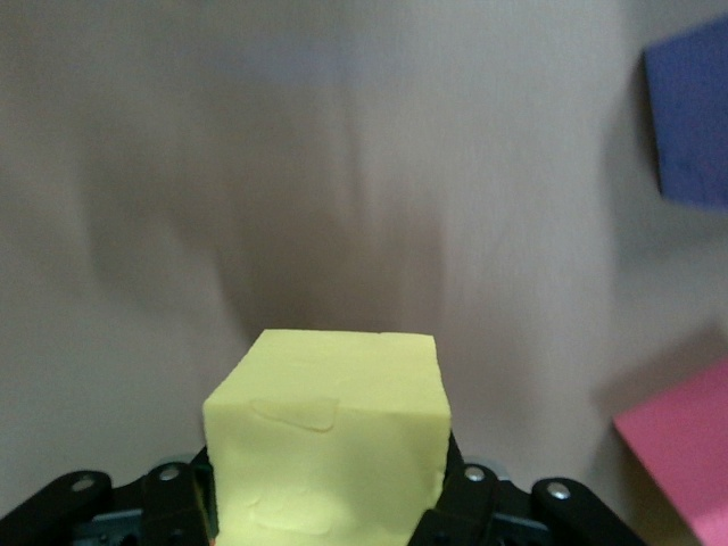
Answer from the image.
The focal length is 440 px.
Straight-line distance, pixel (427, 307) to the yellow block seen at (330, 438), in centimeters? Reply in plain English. Close to 9.7 centimeters.
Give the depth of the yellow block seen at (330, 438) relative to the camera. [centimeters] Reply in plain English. 10.7 centimeters, roughly.
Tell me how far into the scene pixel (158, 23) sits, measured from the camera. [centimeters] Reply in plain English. Its depth is about 16.6 centimeters.
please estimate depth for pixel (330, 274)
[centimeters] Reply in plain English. Estimated at 19.1 centimeters.
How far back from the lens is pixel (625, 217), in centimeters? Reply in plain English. It's about 17.8 centimeters away.
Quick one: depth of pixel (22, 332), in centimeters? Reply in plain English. Roughly 20.6 centimeters.
